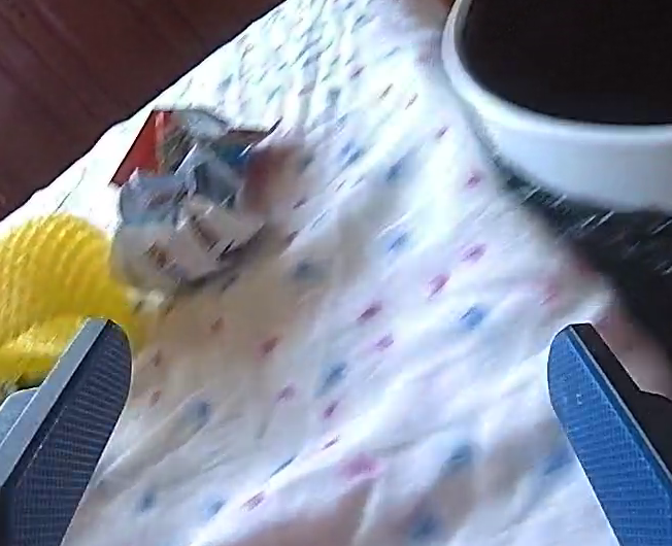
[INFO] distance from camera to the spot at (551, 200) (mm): 196
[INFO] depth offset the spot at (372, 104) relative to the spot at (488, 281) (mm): 102
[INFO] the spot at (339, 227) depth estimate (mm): 254
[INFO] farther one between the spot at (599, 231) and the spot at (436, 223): spot at (436, 223)
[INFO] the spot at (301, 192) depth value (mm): 292
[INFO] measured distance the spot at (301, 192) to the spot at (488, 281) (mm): 122
